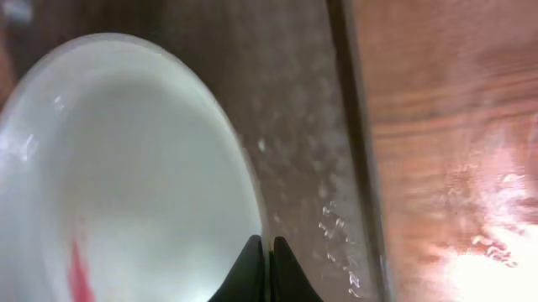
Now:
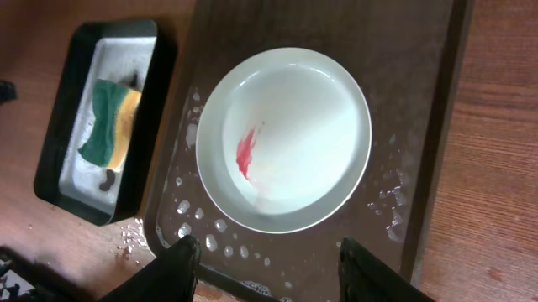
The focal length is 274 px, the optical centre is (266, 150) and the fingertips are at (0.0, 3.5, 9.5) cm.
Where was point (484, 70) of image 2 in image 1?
[394, 78]
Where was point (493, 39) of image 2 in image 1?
[390, 33]
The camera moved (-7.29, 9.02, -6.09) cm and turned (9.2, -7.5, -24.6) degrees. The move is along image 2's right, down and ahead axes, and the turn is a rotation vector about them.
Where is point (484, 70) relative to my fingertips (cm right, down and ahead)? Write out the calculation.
Match in image 1: (394, 78)
Lens distortion: small
Without the rotation = (394, 78) rotated by (-9.2, 7.5, 24.6) degrees = (448, 189)
Shift in y = 189 − 70 = 119 px
Pixels from centre = 189 − 150 = 39 px
Depth = (focal length × move down − pixels from centre × move ahead) / shift = (274 × 9.02 − 39 × (-6.09)) / 119 = (2471.48 − (-237.51)) / 119 = 2708.99 / 119 = 22.8 cm
Right of the camera ≈ 18.4 cm
Down from the camera ≈ -6.7 cm
From the fingertips = (right, down, depth) − fingertips = (18.4, -6.7, 22.8) − (0.0, 3.5, 9.5) = (18.4, -10.2, 13.3) cm
Is that point where the fingertips would close? no
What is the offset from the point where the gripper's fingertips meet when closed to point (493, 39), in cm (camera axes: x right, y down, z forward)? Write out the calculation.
Match in image 1: (390, 33)
Lens distortion: small
Without the rotation = (390, 33) rotated by (-9.2, 7.5, 24.6) degrees = (460, 145)
Shift in y = 145 − 39 = 106 px
Pixels from centre = 145 − 150 = -5 px
Depth = (focal length × move down − pixels from centre × move ahead) / shift = (274 × 9.02 − (-5) × (-6.09)) / 106 = (2471.48 − 30.45) / 106 = 2441.03 / 106 = 23.0 cm
Right of the camera ≈ 19.3 cm
Down from the camera ≈ -9.4 cm
From the fingertips = (right, down, depth) − fingertips = (19.3, -9.4, 23.0) − (0.0, 3.5, 9.5) = (19.3, -12.9, 13.5) cm
Is that point where the fingertips would close? no
